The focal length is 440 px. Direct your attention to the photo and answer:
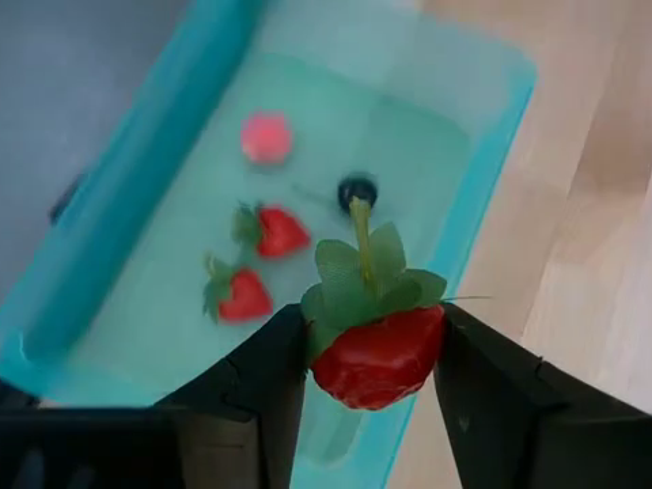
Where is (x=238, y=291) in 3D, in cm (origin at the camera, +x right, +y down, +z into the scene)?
(-4.7, 2.5, 23.6)

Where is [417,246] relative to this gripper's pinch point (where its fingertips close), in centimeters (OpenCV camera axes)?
(4.5, -1.9, 16.2)

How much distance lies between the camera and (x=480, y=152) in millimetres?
278

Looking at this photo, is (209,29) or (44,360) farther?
(209,29)

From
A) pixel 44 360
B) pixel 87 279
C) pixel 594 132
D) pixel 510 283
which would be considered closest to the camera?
pixel 44 360

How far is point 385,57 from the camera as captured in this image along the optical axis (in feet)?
0.924

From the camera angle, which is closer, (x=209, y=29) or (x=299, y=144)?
(x=209, y=29)

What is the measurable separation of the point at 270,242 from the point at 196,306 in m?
0.060

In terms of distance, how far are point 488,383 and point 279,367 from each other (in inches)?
1.35

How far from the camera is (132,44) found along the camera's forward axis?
0.965 m

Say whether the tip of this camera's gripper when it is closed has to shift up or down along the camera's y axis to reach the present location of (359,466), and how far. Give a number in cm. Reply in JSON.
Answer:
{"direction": "down", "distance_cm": 9.5}

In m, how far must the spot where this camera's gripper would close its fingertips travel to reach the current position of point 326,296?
0.024

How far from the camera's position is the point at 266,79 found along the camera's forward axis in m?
0.297

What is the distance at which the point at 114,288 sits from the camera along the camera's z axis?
258 millimetres

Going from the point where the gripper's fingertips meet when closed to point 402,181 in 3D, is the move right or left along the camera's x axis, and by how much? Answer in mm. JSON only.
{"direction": "right", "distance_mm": 38}

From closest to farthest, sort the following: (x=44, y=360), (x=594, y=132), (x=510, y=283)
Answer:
(x=44, y=360) < (x=510, y=283) < (x=594, y=132)

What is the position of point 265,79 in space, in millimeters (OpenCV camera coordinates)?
(-41, -111, 297)

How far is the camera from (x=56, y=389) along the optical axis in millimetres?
196

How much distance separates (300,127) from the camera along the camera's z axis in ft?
0.949

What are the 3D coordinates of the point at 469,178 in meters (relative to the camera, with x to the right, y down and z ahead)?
(0.091, -0.042, 0.277)

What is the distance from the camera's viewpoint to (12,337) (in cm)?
19.9

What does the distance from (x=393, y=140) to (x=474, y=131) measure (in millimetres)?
55

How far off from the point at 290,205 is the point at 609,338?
0.210 m

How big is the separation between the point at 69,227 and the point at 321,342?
17.7 centimetres

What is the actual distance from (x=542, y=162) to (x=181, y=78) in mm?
233

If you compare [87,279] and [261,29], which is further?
[261,29]

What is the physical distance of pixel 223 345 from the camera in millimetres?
253
